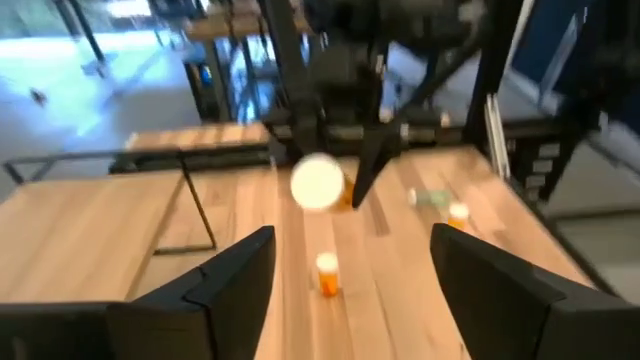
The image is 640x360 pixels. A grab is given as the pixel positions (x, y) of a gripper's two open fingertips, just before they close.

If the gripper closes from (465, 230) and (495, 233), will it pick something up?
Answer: No

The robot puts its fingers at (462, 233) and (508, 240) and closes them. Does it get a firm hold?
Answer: No

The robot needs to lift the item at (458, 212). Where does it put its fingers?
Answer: [[439, 223], [470, 226]]

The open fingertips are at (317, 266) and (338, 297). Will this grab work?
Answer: No

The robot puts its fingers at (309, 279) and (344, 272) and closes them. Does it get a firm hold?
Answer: Yes

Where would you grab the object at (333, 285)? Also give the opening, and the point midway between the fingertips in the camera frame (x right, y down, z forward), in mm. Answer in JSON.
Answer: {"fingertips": [[310, 277], [345, 275]], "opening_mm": 44, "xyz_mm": [6, 118, 409]}

